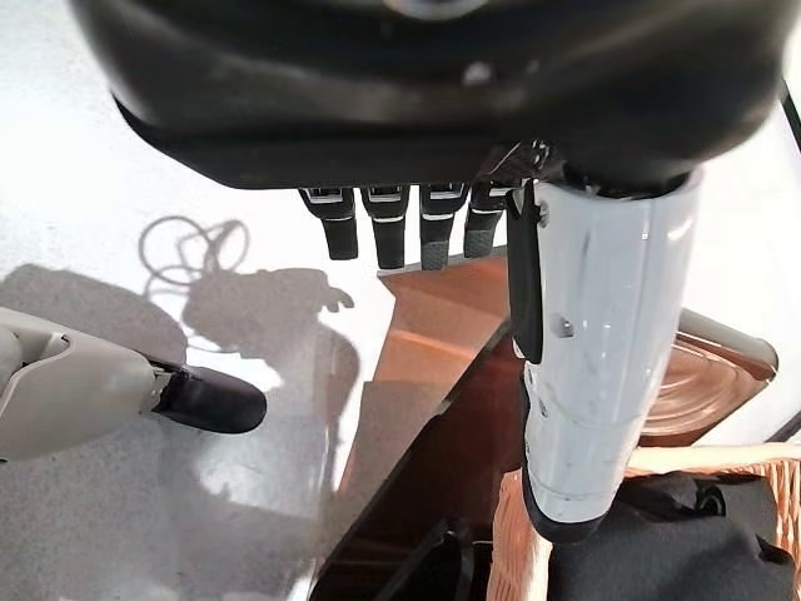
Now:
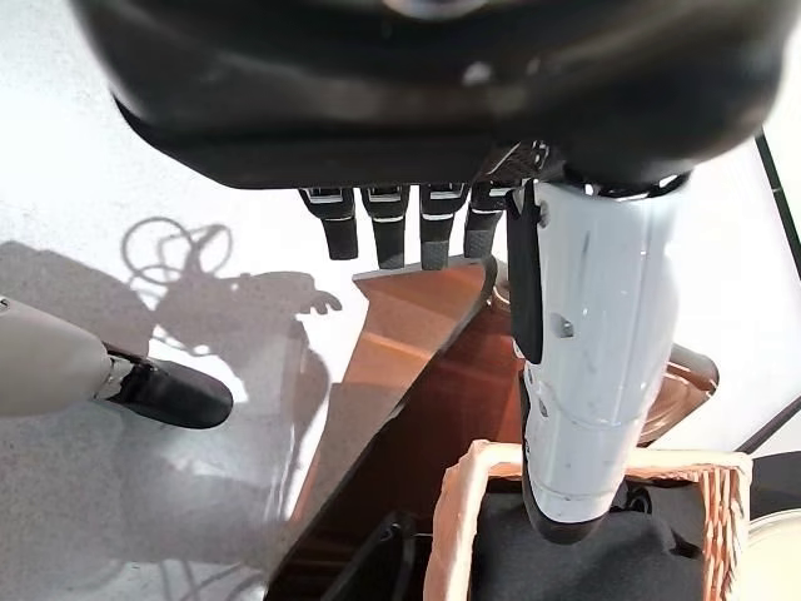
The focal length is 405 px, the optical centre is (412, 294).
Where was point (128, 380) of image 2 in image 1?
[166, 389]
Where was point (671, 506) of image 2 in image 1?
[744, 504]
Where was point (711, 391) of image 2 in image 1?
[770, 377]
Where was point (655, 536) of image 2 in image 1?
[742, 542]
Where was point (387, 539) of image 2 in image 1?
[439, 543]
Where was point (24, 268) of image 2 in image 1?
[55, 281]
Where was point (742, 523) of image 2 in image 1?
out of view
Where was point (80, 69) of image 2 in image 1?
[96, 77]
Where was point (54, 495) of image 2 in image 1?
[98, 504]
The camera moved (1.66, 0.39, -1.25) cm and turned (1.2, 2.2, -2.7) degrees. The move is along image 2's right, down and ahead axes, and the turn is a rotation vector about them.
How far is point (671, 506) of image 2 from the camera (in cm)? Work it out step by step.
Same point in image 1: (744, 504)
Lens distortion: small
With the camera's turn undone = (744, 504) rotated by (-1.2, -2.2, 2.7) degrees = (712, 523)
Shift in x = 712 − 671 = 41 px
Pixels from centre = 712 − 412 = 300 px
Depth = (focal length × move right − pixels from centre × move ahead) ÷ shift = (405 × 1.66 − 300 × (-1.25)) ÷ 41 = (672.3 − (-375)) ÷ 41 = 1047.3 ÷ 41 = 25.5 cm
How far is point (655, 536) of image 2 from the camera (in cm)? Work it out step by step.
Same point in image 1: (742, 542)
Lens distortion: small
With the camera's turn undone = (742, 542) rotated by (-1.2, -2.2, 2.7) degrees = (709, 561)
Shift in x = 709 − 655 = 54 px
Pixels from centre = 709 − 412 = 297 px
Depth = (focal length × move right − pixels from centre × move ahead) ÷ shift = (405 × 1.66 − 297 × (-1.25)) ÷ 54 = (672.3 − (-371.25)) ÷ 54 = 1043.55 ÷ 54 = 19.3 cm
